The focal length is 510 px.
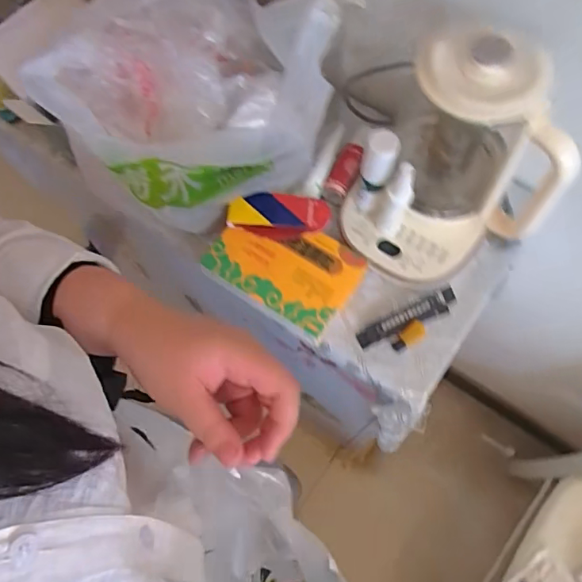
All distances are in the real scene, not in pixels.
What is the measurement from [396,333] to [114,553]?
43.0cm

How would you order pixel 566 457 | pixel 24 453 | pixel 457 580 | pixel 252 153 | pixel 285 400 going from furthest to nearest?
pixel 457 580, pixel 566 457, pixel 252 153, pixel 285 400, pixel 24 453

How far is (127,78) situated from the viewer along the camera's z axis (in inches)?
20.80

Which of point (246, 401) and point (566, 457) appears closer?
point (246, 401)

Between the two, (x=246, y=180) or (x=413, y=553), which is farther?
(x=413, y=553)

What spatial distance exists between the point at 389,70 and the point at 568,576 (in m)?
0.915

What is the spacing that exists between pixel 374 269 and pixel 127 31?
0.389m

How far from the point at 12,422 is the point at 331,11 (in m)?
0.404

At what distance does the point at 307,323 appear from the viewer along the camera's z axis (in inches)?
22.86

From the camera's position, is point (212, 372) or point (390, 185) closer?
point (212, 372)

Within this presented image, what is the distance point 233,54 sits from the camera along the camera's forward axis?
1.931 ft

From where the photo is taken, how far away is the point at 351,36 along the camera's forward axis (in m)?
0.624

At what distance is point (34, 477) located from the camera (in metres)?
0.217

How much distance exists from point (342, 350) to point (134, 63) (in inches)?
15.41

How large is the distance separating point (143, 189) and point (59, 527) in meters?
0.368

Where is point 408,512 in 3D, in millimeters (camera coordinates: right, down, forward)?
(347, 650, 1520)

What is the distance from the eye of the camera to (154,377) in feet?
1.086

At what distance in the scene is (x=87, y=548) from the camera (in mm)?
235

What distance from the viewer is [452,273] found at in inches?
24.41

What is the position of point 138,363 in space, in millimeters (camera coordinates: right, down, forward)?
(-100, 47, 333)

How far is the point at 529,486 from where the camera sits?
1359 millimetres

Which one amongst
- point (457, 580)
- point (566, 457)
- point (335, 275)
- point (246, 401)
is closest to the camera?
point (246, 401)

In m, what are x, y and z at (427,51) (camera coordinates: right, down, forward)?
(0.127, -0.224, 0.464)
